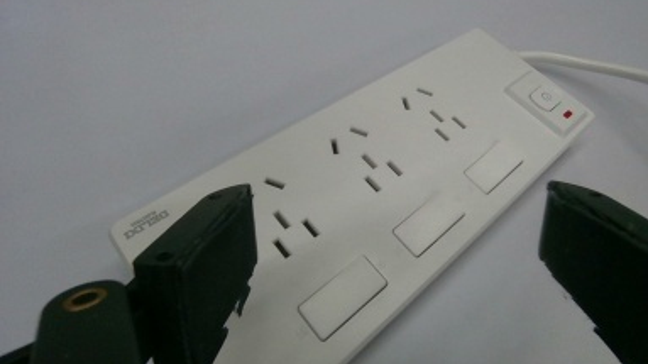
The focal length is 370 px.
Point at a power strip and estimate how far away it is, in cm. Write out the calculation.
Position in the image: (389, 176)
Edges: (318, 113), (416, 293)
Size in pixels = sqrt((416 - 318)**2 + (293 - 113)**2) = 205 px
True size ~ 8.6 cm
Distance from the camera = focal length * true size / size in pixels = 370 * 8.6 / 205 = 15.5 cm
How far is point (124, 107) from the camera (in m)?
0.179
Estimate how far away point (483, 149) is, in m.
0.167
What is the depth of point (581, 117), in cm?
18.6
